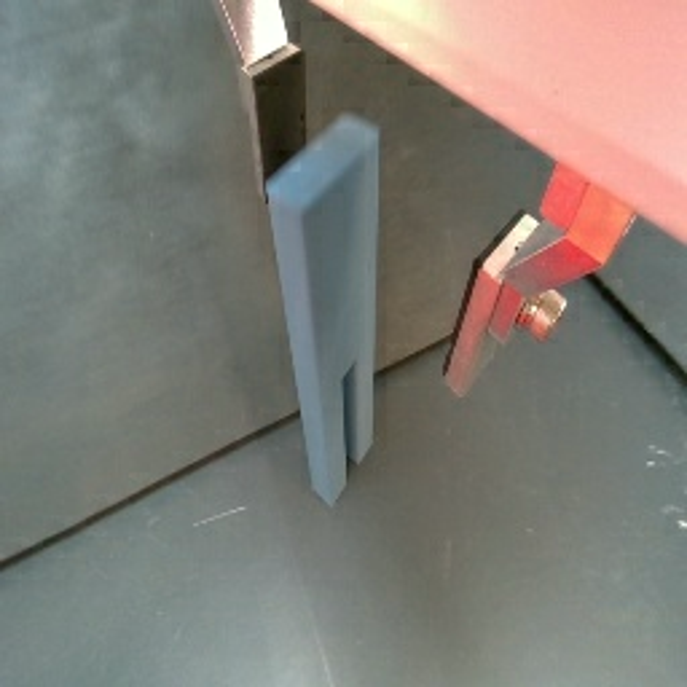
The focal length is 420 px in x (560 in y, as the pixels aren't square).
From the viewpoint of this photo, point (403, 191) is 26.3 cm away.
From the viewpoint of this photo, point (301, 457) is 25.1 cm away.
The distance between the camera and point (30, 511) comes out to 22.2 cm.
